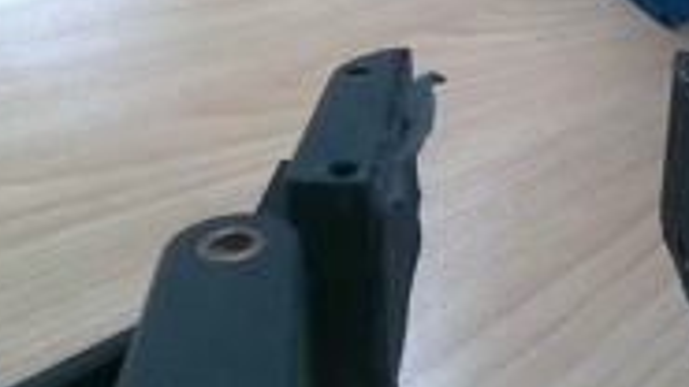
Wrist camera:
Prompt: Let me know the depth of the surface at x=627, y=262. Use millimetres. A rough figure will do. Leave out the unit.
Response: 234

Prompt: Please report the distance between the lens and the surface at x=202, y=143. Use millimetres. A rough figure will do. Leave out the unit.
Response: 244

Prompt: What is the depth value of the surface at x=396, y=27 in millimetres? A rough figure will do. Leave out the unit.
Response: 291

